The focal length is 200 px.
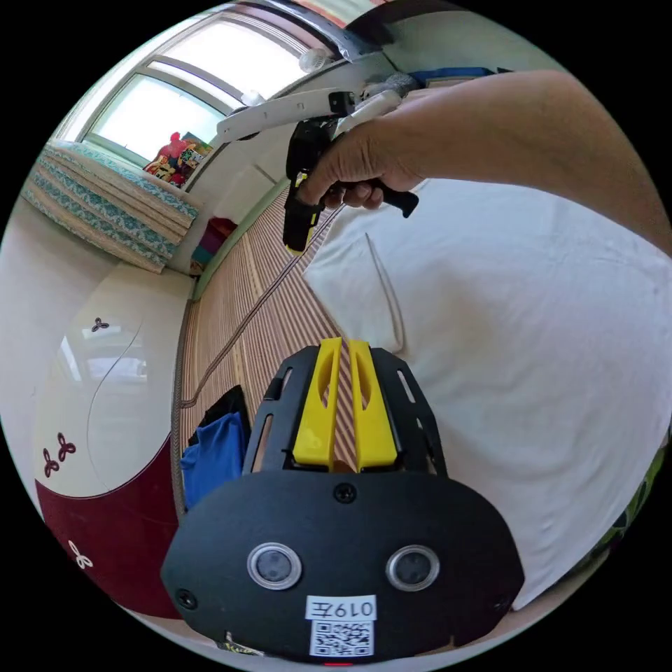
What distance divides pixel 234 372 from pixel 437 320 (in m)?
0.653

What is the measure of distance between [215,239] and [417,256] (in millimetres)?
2018

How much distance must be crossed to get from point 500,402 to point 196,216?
86.35 inches

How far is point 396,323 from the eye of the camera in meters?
0.309

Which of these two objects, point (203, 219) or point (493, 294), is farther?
point (203, 219)

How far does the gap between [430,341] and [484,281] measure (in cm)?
13.0

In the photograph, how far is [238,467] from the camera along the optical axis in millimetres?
394

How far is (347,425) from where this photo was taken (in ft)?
1.058

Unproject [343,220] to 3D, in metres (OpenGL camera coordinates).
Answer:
(0.014, 0.327, -0.471)

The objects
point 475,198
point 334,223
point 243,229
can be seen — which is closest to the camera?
point 475,198

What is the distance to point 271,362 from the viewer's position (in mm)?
518

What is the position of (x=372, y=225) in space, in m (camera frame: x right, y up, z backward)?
(0.081, 0.276, -0.415)

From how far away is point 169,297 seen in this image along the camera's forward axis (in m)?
1.305

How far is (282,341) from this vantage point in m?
0.523

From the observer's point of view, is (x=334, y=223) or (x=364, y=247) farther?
(x=334, y=223)

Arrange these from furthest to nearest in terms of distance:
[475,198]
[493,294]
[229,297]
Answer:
1. [229,297]
2. [475,198]
3. [493,294]

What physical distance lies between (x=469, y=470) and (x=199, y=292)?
6.533 ft

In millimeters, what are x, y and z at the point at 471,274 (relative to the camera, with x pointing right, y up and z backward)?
(210, 108, -258)

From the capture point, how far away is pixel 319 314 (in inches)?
18.10

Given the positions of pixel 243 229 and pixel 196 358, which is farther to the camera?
pixel 243 229

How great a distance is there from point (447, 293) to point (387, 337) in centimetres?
11.9

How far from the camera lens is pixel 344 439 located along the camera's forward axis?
0.315 meters

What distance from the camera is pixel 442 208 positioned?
318 millimetres
